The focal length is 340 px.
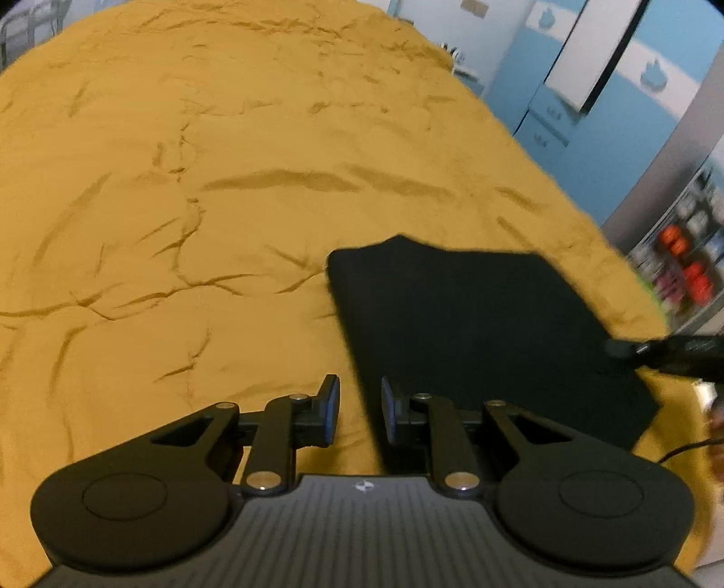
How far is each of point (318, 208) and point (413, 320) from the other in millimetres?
151

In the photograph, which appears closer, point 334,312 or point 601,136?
point 334,312

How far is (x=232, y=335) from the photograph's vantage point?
204mm

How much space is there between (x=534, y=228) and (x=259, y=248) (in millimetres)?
335

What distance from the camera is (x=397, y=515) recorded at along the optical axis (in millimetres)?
52

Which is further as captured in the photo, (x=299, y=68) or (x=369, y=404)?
(x=299, y=68)

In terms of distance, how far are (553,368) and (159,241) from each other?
31.6 cm

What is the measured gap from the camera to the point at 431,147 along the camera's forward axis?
44.2 centimetres

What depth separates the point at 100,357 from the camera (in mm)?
163

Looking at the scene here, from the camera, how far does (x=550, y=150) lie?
139.8 centimetres

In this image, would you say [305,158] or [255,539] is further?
[305,158]

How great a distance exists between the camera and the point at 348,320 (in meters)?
0.21

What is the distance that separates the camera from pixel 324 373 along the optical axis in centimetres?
20.5

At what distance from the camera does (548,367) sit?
21.2 cm

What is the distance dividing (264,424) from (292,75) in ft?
2.09

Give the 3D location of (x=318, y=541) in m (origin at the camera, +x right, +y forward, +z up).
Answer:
(-0.008, 0.046, -0.040)

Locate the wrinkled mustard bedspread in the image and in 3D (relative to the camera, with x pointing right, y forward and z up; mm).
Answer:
[181,204], at (-163, 260, 87)

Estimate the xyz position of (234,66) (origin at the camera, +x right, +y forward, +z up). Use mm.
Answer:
(-256, 512, 466)
